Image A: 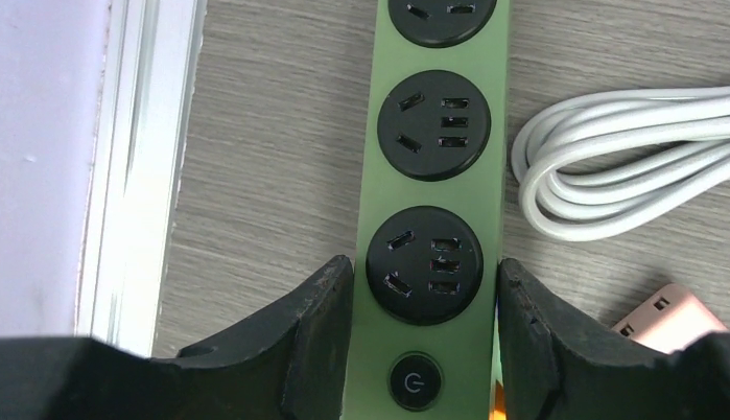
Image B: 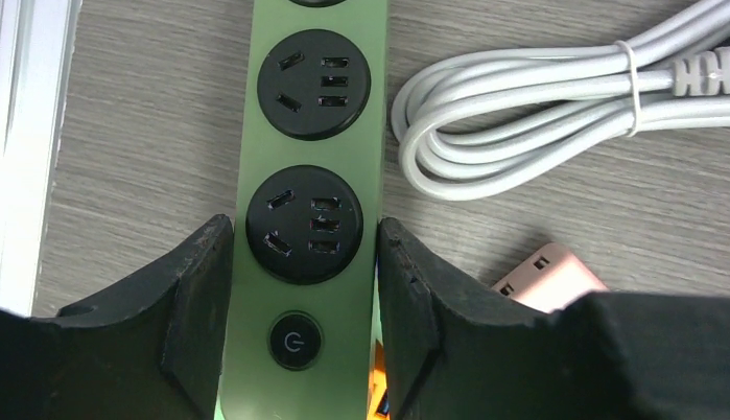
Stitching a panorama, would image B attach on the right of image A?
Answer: Yes.
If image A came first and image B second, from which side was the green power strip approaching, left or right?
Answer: Right.
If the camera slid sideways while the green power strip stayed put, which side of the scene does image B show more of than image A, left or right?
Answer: Right.
